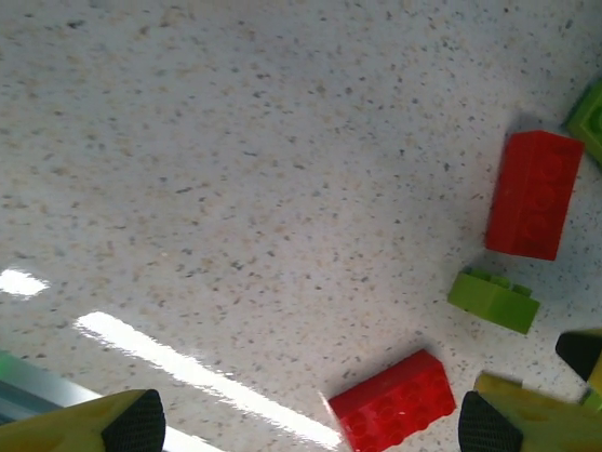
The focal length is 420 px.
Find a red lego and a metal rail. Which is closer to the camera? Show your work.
Red lego: pixel (392, 403), depth ~ 22.0 cm
Metal rail: pixel (25, 373), depth ~ 18.8 cm
Comparison: 18.8 < 22.0
Closer to the camera: metal rail
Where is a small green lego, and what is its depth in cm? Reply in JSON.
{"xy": [492, 300], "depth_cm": 21.0}
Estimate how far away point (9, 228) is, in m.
0.18
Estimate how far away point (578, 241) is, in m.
0.26
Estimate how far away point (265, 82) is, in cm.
19.2
